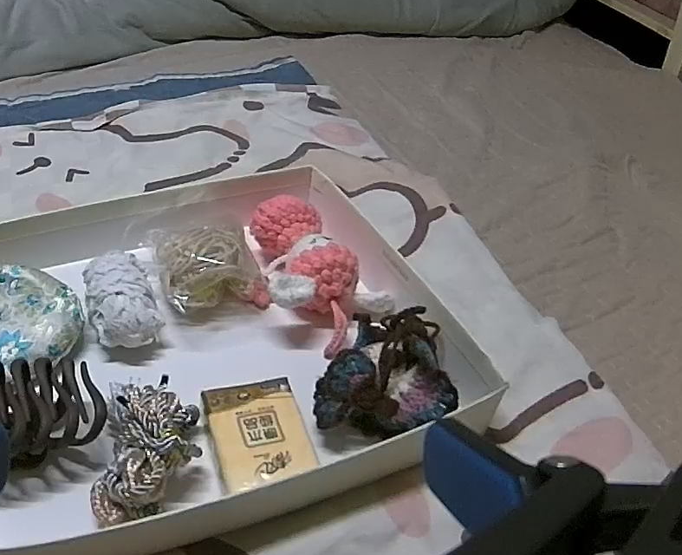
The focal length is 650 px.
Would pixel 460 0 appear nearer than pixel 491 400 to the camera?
No

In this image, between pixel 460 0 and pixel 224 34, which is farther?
pixel 460 0

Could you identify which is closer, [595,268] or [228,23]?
[595,268]

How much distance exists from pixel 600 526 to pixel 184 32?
909 mm

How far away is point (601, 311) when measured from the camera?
55.7 centimetres

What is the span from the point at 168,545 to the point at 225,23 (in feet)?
2.557

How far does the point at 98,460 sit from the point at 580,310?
41.9 centimetres

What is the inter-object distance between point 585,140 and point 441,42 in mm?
332

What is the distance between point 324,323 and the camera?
474mm

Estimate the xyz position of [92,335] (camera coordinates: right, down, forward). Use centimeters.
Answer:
(-17.3, 4.1, 42.8)

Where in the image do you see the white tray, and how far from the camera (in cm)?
(478, 364), 40.6 cm

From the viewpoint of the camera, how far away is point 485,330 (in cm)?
47.7

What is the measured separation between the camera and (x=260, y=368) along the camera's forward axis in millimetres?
431

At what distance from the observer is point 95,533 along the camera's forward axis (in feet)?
0.888

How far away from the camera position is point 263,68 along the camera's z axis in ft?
2.695

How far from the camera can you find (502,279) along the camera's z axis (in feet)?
1.710

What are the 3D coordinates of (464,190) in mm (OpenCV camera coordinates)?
(132, -91, 675)

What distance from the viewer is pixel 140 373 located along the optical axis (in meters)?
0.411
